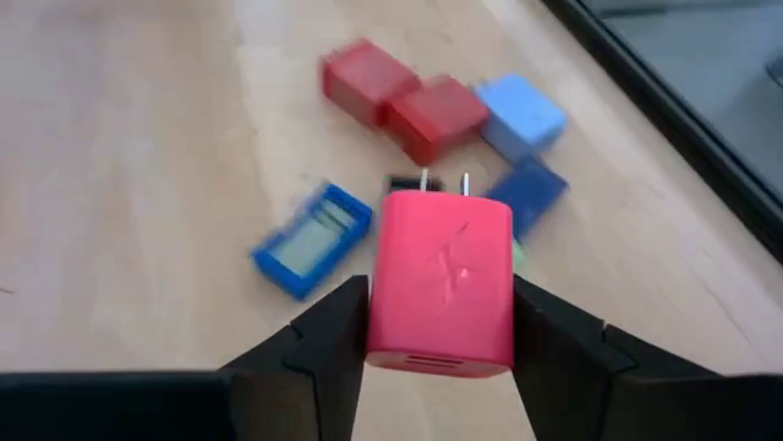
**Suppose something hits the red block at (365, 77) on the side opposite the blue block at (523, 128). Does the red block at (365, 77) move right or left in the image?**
Right

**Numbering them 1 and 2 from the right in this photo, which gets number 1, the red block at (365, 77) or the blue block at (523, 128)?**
The blue block

